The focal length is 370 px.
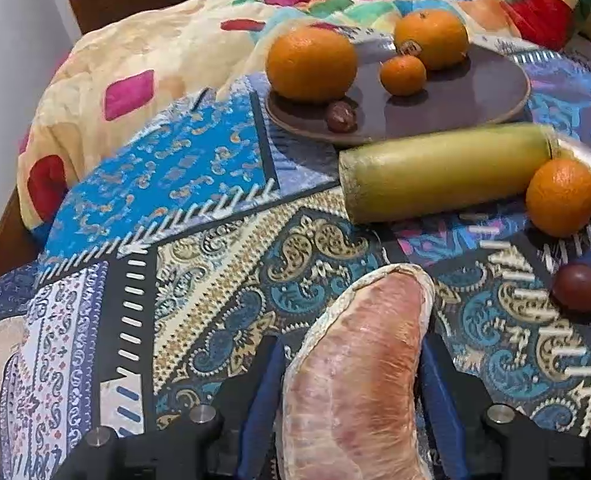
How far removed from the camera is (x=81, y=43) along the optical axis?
0.62 metres

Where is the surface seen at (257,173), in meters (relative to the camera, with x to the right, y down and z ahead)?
(-0.024, -0.042, 0.227)

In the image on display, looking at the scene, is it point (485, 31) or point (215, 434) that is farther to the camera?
point (485, 31)

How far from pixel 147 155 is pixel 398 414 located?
272mm

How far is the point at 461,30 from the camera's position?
236mm

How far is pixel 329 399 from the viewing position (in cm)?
9.3

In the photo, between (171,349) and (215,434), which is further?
(171,349)

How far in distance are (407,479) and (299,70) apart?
0.23m

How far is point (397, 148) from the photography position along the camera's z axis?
0.514 ft

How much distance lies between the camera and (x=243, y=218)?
0.20 meters

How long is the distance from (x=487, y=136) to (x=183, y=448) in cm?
16.9

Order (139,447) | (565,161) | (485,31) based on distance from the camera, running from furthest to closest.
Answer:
(485,31) > (565,161) > (139,447)

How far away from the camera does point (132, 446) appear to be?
6.8 centimetres

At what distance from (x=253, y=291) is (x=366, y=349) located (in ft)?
0.25

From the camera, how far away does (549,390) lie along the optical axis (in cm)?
9.7

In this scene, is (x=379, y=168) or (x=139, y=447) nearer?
(x=139, y=447)

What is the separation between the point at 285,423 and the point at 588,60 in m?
0.82

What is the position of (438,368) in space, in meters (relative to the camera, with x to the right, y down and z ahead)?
(0.038, 0.035, 0.089)

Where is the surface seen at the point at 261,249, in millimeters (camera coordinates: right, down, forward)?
(-17, 5, 183)

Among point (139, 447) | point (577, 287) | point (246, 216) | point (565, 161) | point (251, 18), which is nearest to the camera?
point (139, 447)

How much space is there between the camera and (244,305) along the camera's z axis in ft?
0.53

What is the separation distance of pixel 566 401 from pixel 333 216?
0.14 metres

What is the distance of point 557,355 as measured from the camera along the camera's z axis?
10.5 cm
